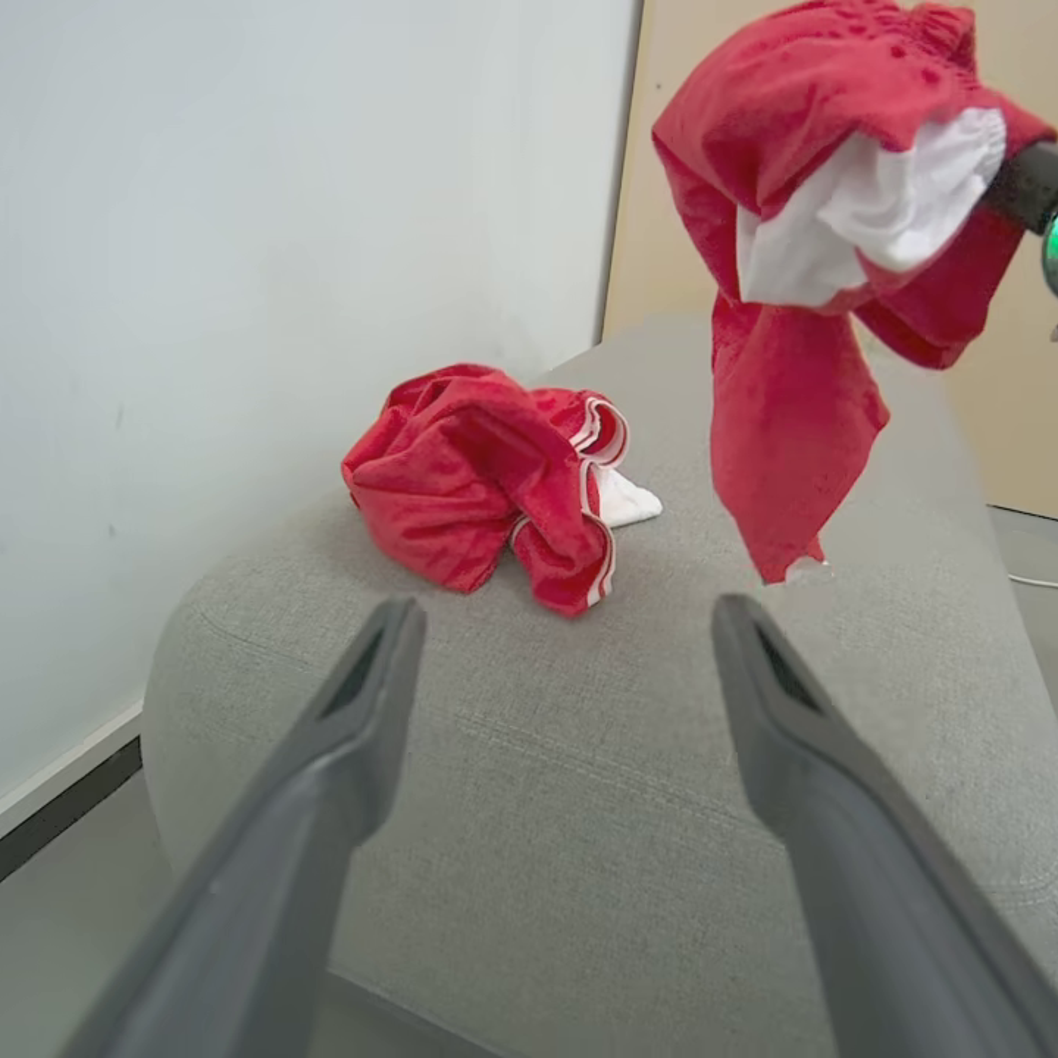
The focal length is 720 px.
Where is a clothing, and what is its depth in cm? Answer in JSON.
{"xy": [473, 465], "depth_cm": 42.2}
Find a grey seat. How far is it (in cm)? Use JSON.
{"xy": [572, 923], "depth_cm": 35.3}
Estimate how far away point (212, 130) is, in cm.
60.5
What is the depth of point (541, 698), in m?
0.374
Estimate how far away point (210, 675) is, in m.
0.415
